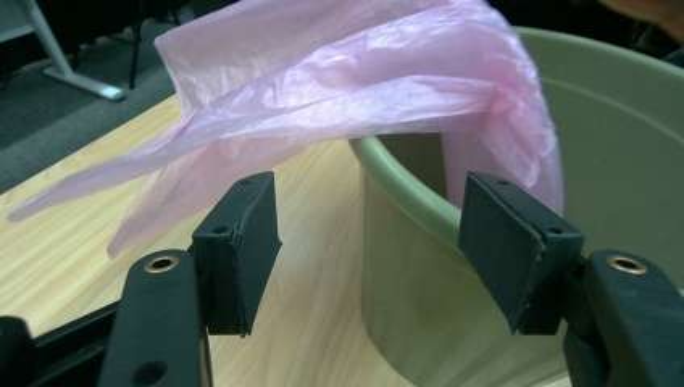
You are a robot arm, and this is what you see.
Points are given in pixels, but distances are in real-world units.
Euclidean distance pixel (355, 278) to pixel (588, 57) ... 25 cm.
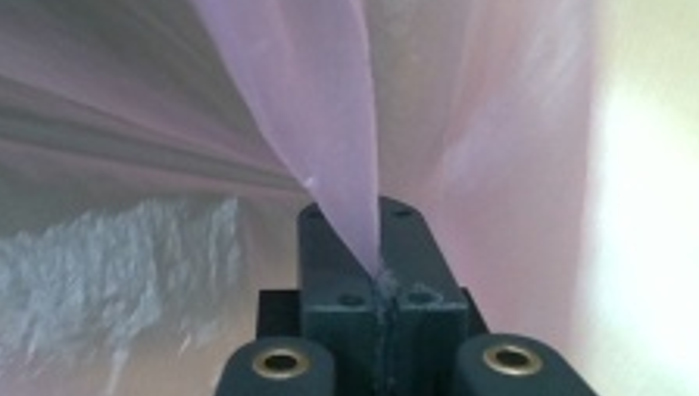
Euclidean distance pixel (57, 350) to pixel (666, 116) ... 17 cm.
